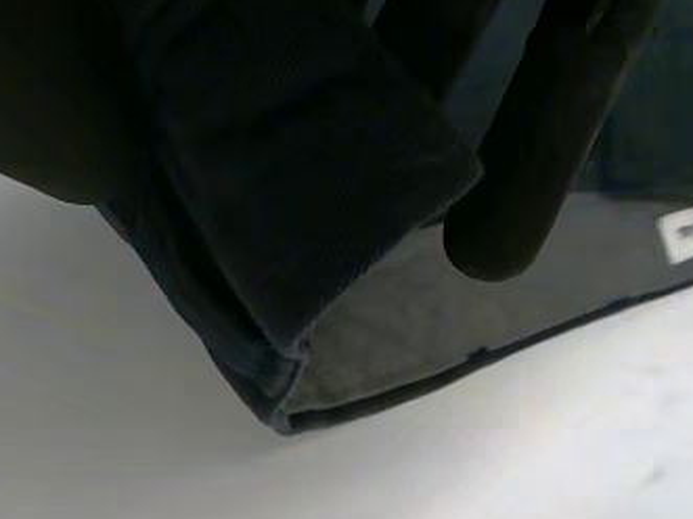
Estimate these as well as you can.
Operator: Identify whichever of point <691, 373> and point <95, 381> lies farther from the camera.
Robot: Point <691, 373>
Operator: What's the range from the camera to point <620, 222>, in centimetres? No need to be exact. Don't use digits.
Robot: Twenty-nine centimetres
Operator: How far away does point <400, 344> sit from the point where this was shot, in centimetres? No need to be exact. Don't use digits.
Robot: Twenty-four centimetres
